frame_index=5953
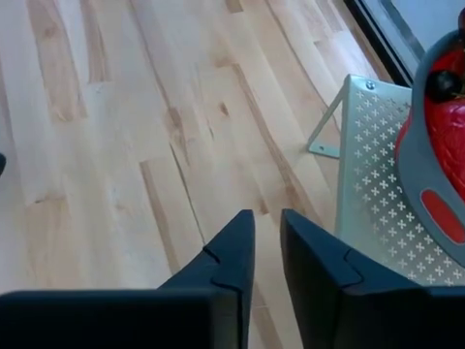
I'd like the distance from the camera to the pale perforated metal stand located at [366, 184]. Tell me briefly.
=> The depth is 26.5 cm.
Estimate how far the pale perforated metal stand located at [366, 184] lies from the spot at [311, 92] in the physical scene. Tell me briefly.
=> They're about 23.4 cm apart.
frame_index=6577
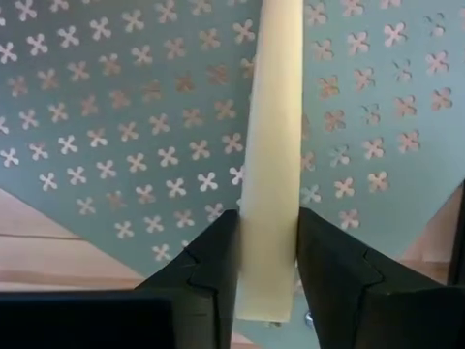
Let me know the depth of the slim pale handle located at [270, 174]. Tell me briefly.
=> It's about 10.0 cm away.
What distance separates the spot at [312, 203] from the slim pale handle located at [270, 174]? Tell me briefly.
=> It's about 1.8 cm.
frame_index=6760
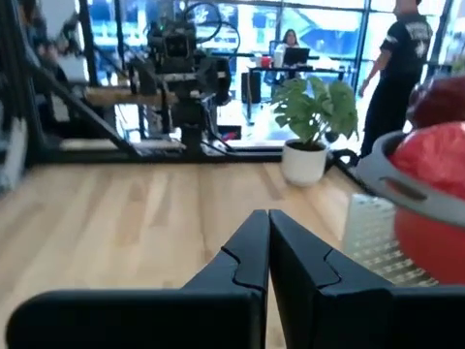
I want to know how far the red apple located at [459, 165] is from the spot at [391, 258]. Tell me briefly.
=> Approximately 9.6 cm.
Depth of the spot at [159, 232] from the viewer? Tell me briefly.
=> Depth: 51.1 cm.
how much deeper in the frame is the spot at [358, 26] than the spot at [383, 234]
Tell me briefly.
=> Something like 400.5 cm.
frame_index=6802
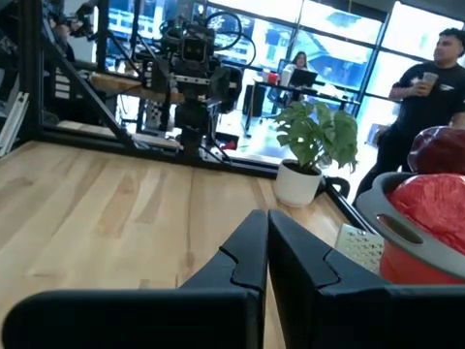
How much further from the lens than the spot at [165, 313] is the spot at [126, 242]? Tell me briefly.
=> The spot at [126, 242] is farther by 43.0 cm.
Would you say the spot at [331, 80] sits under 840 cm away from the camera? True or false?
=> True
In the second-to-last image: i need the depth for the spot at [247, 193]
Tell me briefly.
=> The depth is 64.6 cm.
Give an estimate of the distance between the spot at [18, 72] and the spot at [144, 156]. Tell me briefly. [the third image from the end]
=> Looks like 5.1 cm.
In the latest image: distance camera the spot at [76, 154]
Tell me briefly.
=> Approximately 71.2 cm.
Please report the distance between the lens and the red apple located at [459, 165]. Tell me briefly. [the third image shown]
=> I'd say 18.7 cm.
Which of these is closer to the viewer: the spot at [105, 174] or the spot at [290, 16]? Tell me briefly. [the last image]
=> The spot at [105, 174] is the nearer one.
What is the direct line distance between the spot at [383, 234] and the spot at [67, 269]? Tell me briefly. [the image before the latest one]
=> Best guess: 38.7 cm.
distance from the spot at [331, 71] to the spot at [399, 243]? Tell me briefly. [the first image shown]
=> About 31.5 cm apart.
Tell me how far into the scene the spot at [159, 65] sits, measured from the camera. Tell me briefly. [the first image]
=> Estimated at 44.6 cm.
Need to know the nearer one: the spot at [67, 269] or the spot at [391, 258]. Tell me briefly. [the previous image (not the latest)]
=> The spot at [391, 258] is nearer.
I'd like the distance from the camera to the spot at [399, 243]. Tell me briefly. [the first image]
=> 24.9 cm from the camera.
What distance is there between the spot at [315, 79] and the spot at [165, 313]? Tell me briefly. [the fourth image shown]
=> About 439.9 cm apart.
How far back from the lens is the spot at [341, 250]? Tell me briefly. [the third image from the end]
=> Around 7.3 cm.
